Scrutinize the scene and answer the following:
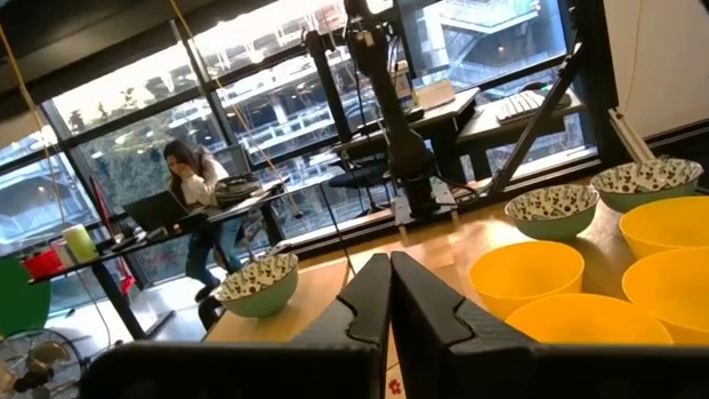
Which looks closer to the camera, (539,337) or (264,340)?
(539,337)

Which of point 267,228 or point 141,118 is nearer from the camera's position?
point 267,228

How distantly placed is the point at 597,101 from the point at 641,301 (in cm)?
44.8

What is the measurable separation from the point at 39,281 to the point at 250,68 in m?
2.08

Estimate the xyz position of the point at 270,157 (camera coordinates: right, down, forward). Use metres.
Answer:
(-0.748, -0.372, 3.278)

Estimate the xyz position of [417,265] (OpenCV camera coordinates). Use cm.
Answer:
(1.5, 1.6, 9.1)

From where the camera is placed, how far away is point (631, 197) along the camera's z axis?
461 mm

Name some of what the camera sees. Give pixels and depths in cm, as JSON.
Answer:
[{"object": "person", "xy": [195, 180], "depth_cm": 236.3}]

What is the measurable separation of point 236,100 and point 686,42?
3002 mm

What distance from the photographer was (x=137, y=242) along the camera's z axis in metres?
2.10

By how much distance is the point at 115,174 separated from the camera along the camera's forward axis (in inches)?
129.06

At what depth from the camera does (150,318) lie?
291.9 centimetres

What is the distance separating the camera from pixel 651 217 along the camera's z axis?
414mm

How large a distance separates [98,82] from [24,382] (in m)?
2.30

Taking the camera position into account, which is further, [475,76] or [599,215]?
[475,76]

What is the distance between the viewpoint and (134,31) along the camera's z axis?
282.8 centimetres

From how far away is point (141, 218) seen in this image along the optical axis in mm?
2224

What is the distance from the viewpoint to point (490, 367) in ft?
0.14
